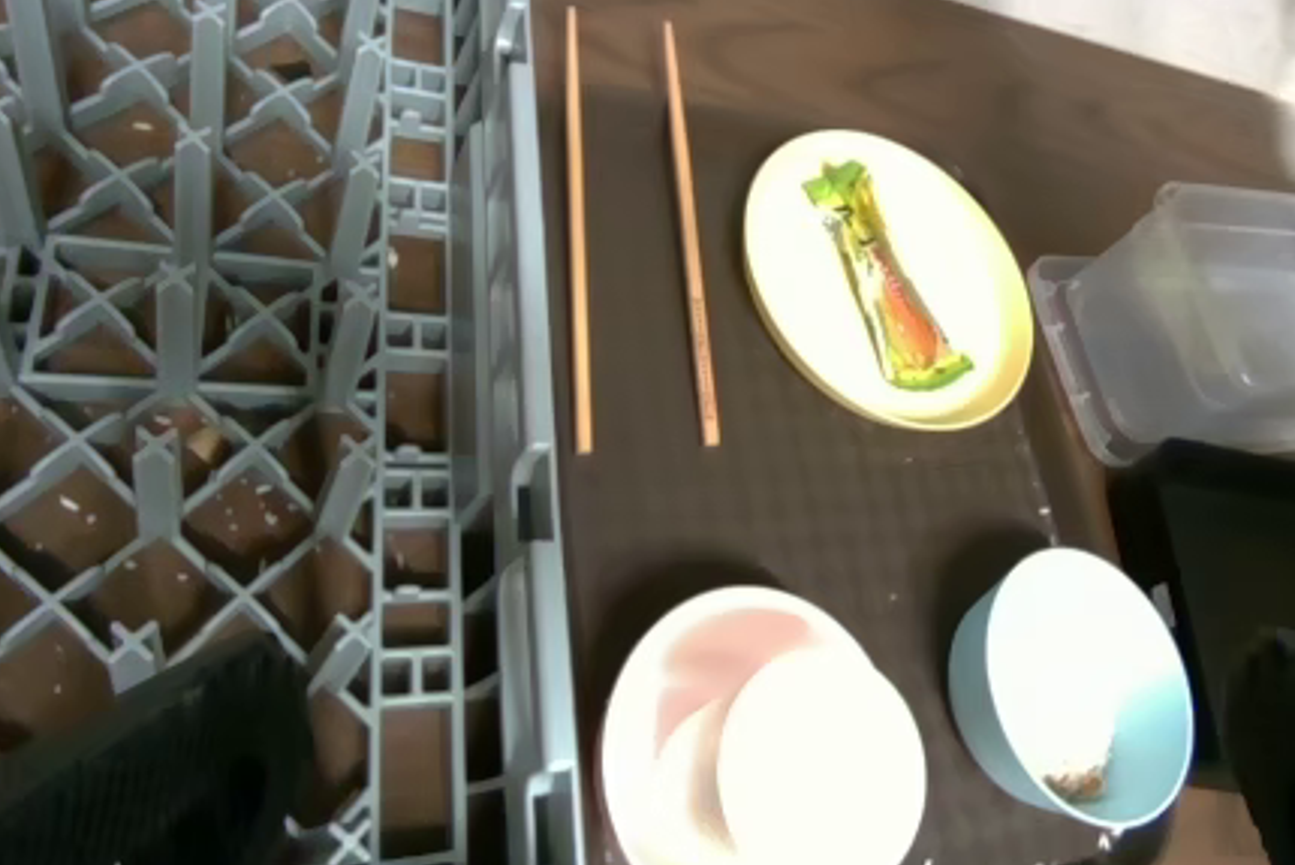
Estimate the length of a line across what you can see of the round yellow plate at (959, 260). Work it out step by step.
Actual size ≈ 18.6 cm
Opposite edges: (764, 162), (1005, 403)
Size in pixels = √((1005 − 764)² + (403 − 162)²) = 341 px
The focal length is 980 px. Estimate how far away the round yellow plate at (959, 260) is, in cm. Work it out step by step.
Distance from the camera = focal length × actual size ÷ size in pixels = 980 × 18.6 ÷ 341 = 53.5 cm
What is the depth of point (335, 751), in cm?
32.8
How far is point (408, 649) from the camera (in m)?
0.34
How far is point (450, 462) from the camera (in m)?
0.38
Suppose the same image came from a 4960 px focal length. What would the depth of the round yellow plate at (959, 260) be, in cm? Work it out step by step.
Distance from the camera = focal length × actual size ÷ size in pixels = 4960 × 18.6 ÷ 341 = 270.5 cm
